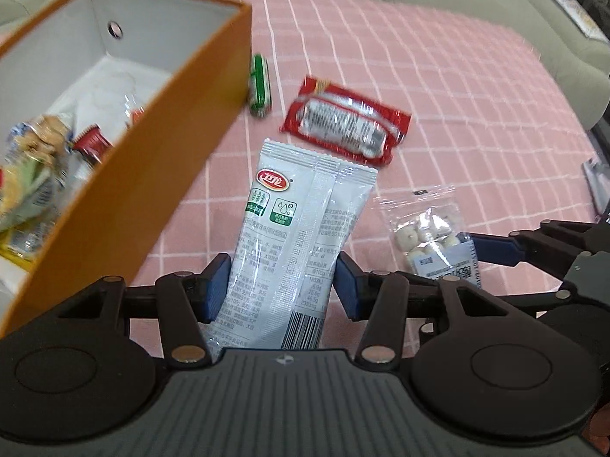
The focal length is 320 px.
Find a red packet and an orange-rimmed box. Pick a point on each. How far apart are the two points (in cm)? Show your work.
Red packet: pixel (327, 115), depth ≈ 30.1 cm
Orange-rimmed box: pixel (187, 37), depth ≈ 28.6 cm
Offset in the image plane ≈ 15.8 cm
Depth offset = 30.1 − 28.6 = 1.5 cm
Straight-line distance = √(offset in the image plane² + depth offset²) = √(15.8² + 1.5²) = 15.9 cm
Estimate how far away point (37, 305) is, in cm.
12.3
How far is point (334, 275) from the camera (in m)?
0.143
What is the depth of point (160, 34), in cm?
29.5
